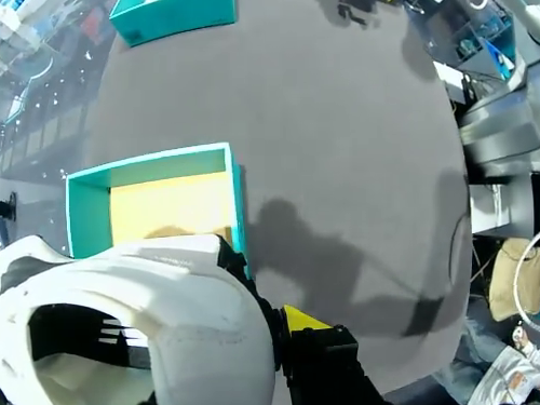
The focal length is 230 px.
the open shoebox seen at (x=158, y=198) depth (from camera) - 41 cm
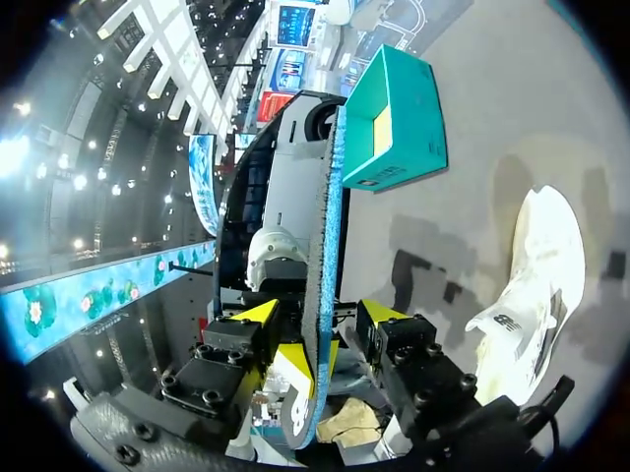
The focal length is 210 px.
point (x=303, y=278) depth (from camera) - 21 cm
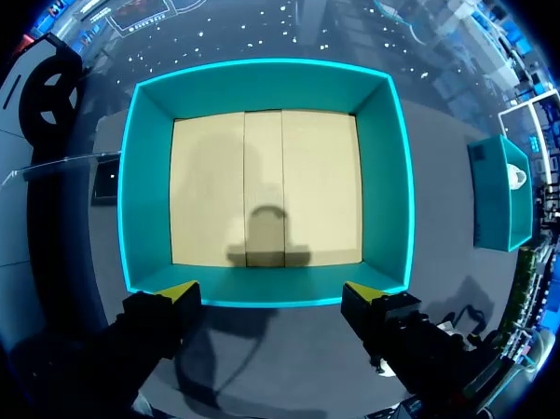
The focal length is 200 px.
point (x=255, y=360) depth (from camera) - 33 cm
